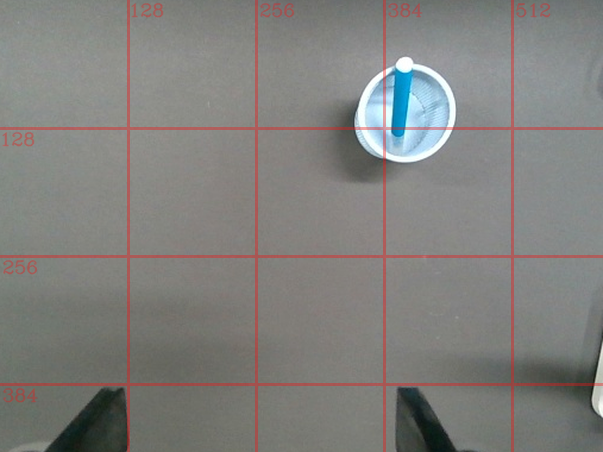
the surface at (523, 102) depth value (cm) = 52.7
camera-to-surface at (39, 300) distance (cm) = 56.4
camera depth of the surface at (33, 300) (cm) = 56.4
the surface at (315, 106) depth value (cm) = 53.0
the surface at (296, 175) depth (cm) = 54.0
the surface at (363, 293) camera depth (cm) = 55.8
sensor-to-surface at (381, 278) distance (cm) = 55.6
